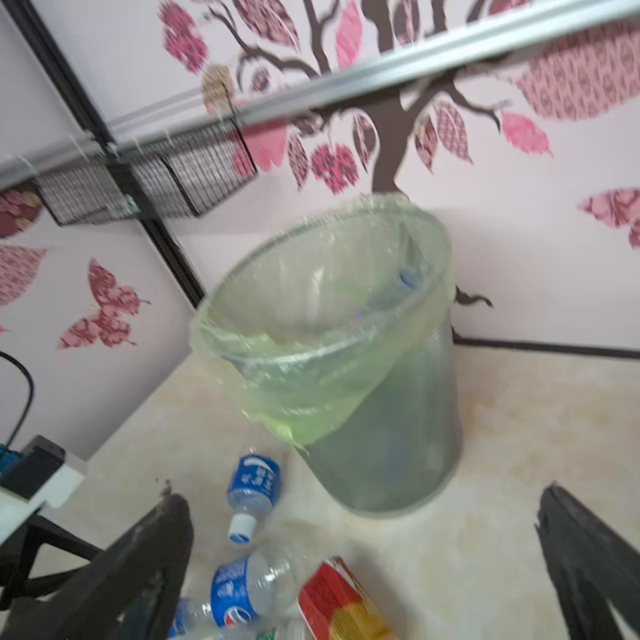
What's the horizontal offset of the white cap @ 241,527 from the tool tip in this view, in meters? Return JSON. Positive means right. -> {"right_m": -0.145}
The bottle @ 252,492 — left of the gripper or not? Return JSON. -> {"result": true}
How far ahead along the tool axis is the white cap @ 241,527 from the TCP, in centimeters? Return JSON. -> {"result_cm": 21.4}
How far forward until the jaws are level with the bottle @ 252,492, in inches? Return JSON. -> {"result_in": 9.7}
